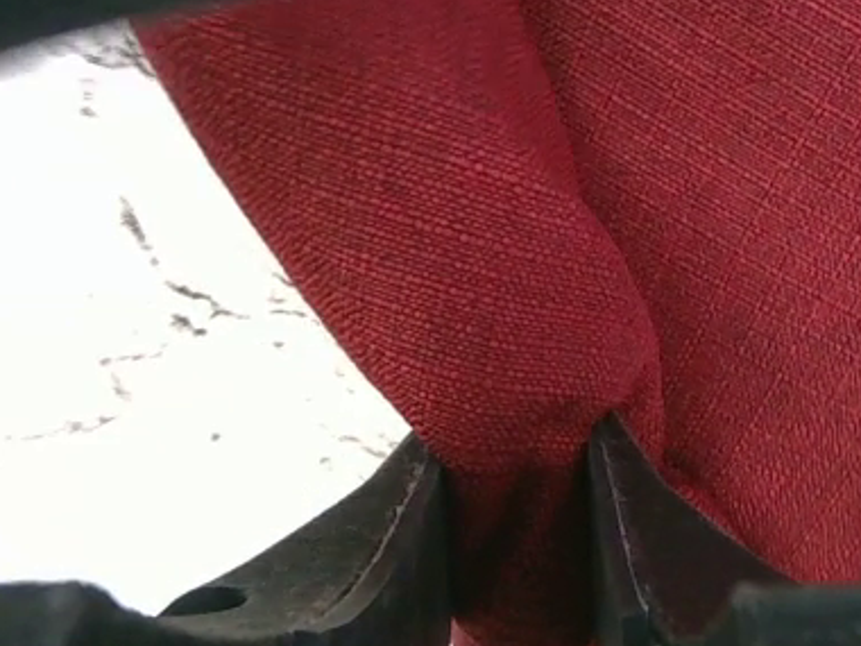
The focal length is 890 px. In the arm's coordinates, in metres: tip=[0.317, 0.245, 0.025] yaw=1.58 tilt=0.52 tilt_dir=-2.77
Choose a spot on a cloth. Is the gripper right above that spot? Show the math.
Cloth: pixel (810, 116)
Going straight down, the gripper lands at: (525, 430)
Error right in the image ≈ 0.041 m
Error up in the image ≈ 0.052 m
Image right, in the arm's axes = (cos(yaw), sin(yaw)) = (cos(1.58), sin(1.58)) = (-0.009, 1.000)
Image up, in the arm's axes = (-sin(yaw), cos(yaw)) = (-1.000, -0.009)
Move = error right × image right + error up × image up = 0.041 × (-0.009, 1.000) + 0.052 × (-1.000, -0.009) = (-0.052, 0.041) m
Goal = tip + move = (0.317, 0.245) + (-0.052, 0.041) = (0.265, 0.286) m
Length of the move = √((-0.052)² + 0.041²) = 0.066 m
Lined up (within 0.02 m)? 0.066 ≥ 0.02, so no
